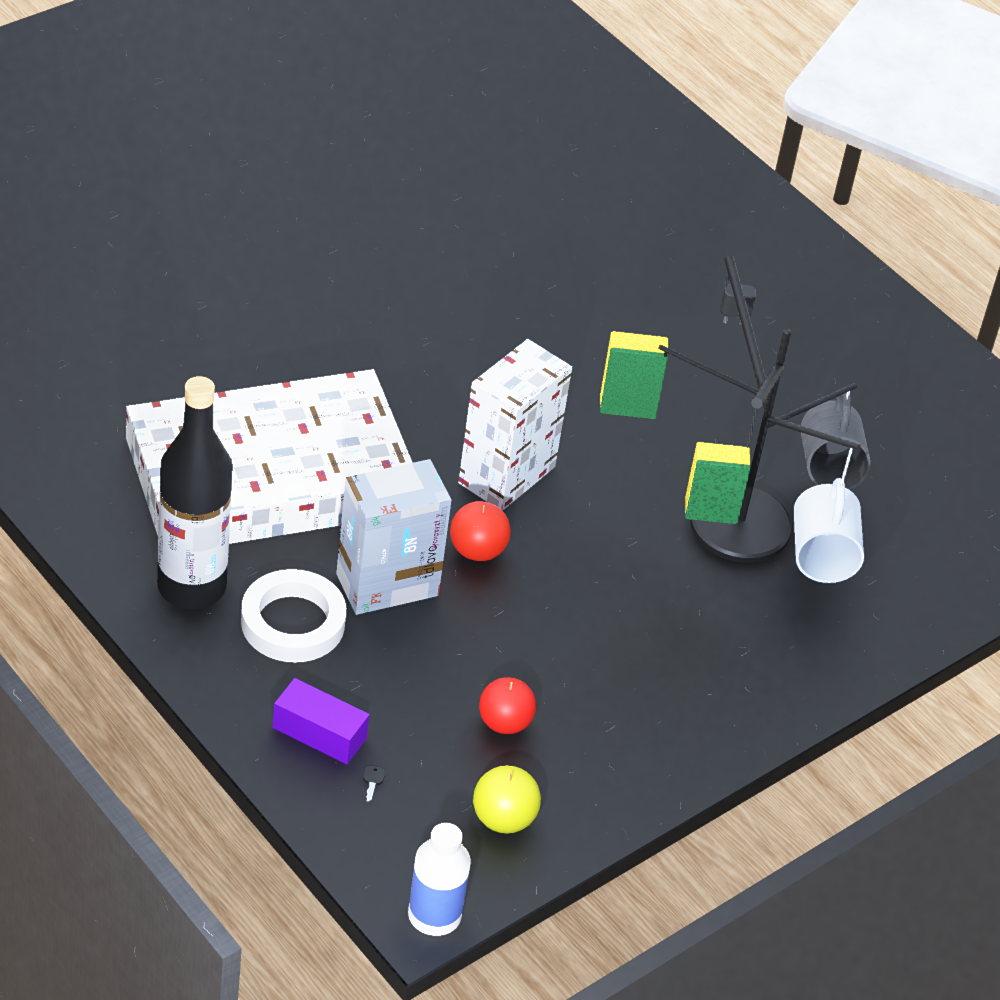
Operator: distance between the mug at pixel <828, 533> and the spot at <841, 558> in m?
Robot: 0.08 metres
Operator: Report the depth value at the mug at pixel <828, 533>. Use m.
Robot: 3.10 metres
Operator: depth from camera for the block at pixel <320, 721>
Use m.
Robot: 2.93 metres
Operator: What is the distance between the camera and the box at pixel <514, 424> in m?
Robot: 3.12 metres
Operator: Tell me the distance between the camera and the spot at <841, 558>. Use m.
Robot: 3.17 metres
